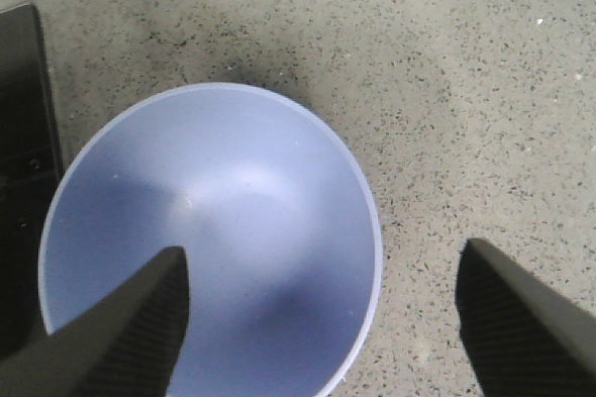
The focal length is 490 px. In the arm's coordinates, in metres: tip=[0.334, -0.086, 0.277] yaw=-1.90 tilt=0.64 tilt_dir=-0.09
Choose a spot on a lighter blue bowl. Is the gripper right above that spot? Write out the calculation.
Lighter blue bowl: pixel (227, 172)
Going straight down, the gripper lands at: (367, 275)
Gap right in the image: about -0.081 m
Gap up in the image: about 0.059 m
Image right, in the arm's axes = (cos(yaw), sin(yaw)) = (cos(-1.90), sin(-1.90)) = (-0.323, -0.946)
Image up, in the arm's axes = (-sin(yaw), cos(yaw)) = (0.946, -0.323)
Move = gap right * image right + gap up * image up = -0.081 * (-0.323, -0.946) + 0.059 * (0.946, -0.323) = (0.082, 0.058) m
New position = tip + move = (0.334, -0.086) + (0.082, 0.058) = (0.416, -0.028) m
Distance to move = sqrt(0.082^2 + 0.058^2) = 0.100 m
Lined up (within 0.02 m)? 0.100 >= 0.02, so no
